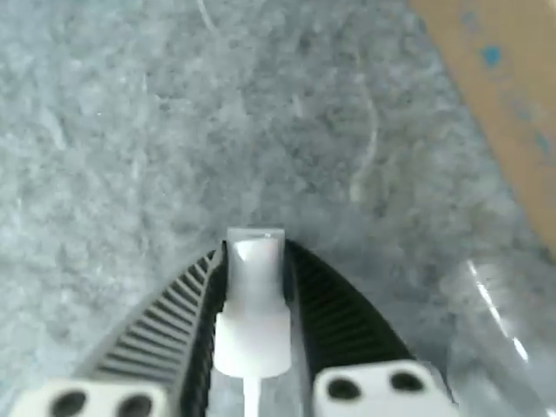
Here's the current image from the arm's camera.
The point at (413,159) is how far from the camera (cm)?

13.0

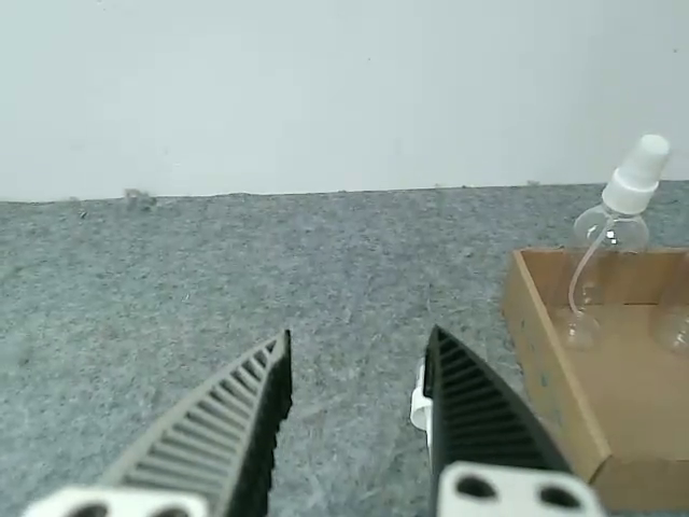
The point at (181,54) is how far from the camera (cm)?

53.1

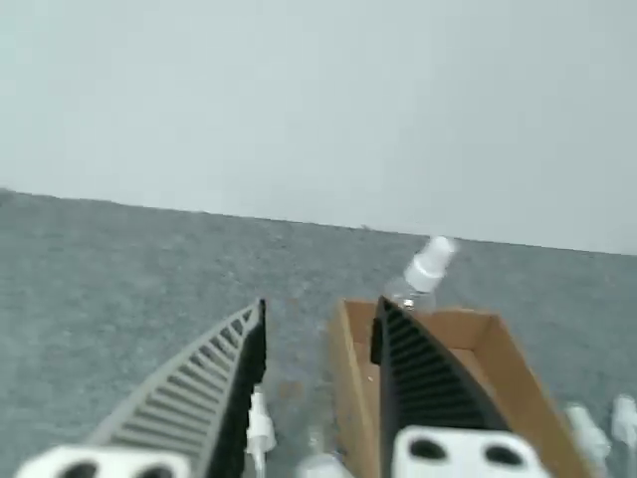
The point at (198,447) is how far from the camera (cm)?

7.7

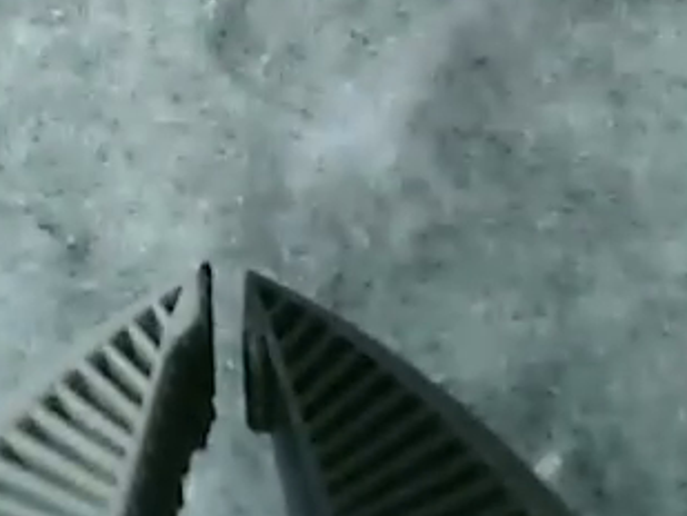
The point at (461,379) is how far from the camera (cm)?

14.8

